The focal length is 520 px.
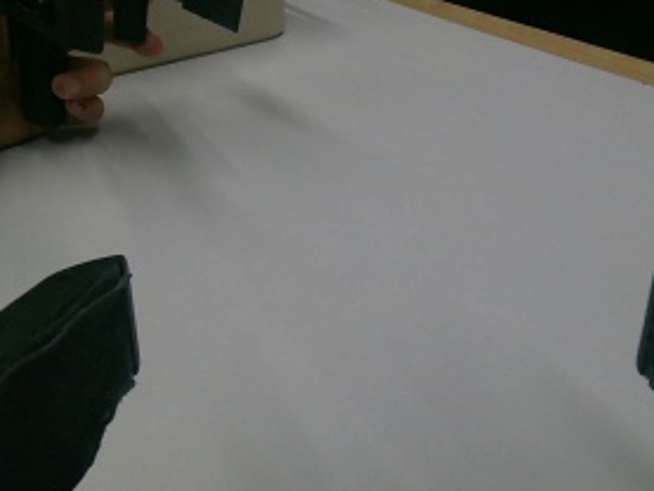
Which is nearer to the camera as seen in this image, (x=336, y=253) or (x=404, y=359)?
(x=404, y=359)

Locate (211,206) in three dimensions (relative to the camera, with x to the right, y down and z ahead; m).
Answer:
(-0.058, -0.020, 0.260)

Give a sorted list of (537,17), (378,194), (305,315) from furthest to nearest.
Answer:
(537,17) → (378,194) → (305,315)

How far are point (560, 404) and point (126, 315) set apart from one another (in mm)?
138

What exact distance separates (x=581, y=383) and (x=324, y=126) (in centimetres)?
21.6

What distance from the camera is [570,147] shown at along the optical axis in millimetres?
285

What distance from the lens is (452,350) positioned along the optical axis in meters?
0.179

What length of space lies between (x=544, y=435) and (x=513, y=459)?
0.013 metres

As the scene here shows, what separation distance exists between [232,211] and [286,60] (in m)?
0.215

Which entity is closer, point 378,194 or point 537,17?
point 378,194

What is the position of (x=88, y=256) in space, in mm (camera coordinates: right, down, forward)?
(-108, 5, 235)

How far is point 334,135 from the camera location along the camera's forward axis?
1.021 ft

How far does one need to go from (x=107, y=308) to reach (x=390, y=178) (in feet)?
0.699

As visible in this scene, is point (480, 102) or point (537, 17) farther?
point (537, 17)

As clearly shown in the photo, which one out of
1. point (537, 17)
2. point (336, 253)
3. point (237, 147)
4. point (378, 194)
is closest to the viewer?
point (336, 253)

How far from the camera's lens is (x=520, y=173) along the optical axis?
10.46 inches

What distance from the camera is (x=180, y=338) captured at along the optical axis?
0.193m

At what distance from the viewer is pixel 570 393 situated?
0.163 meters

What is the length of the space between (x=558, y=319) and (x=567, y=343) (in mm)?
12

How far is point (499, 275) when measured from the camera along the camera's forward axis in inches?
8.18

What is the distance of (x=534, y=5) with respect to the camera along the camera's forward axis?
54.49 inches

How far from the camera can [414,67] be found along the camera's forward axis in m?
0.395

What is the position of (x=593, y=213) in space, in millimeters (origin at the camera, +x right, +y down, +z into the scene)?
(125, -15, 236)
